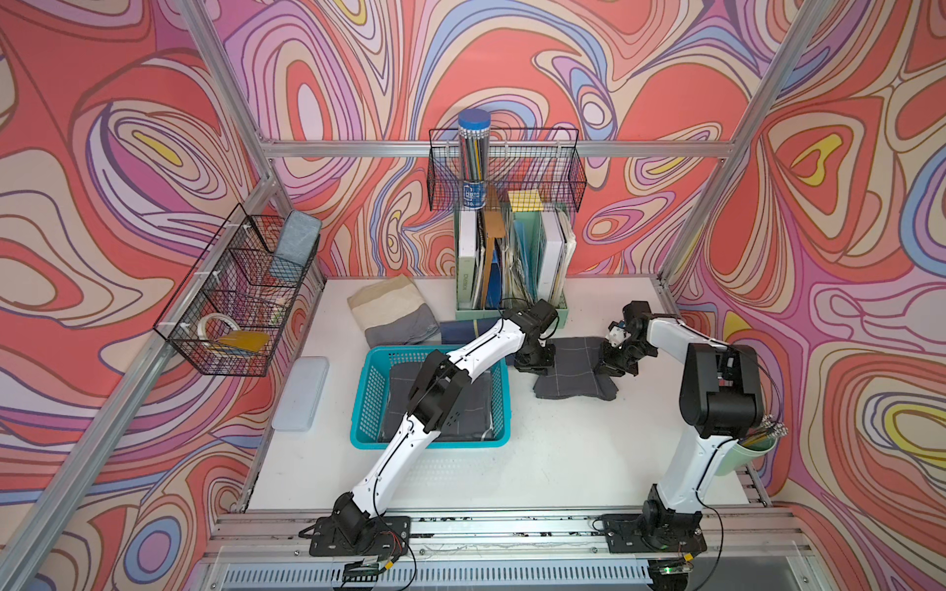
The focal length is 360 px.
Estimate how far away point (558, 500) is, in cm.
80.5
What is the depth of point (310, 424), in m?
0.90
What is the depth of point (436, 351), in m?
0.65
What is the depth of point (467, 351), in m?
0.66
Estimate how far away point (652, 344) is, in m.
0.74
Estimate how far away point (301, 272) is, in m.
0.80
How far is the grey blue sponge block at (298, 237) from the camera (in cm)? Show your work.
Opposite edges: (287, 260), (310, 214)
Actual size ≈ 11.8 cm
Size in the image = sqrt((310 - 287)^2 + (260 - 214)^2) = 51 px
Distance = focal length * actual size / size in the image = 360 * 11.8 / 51 = 83.3 cm
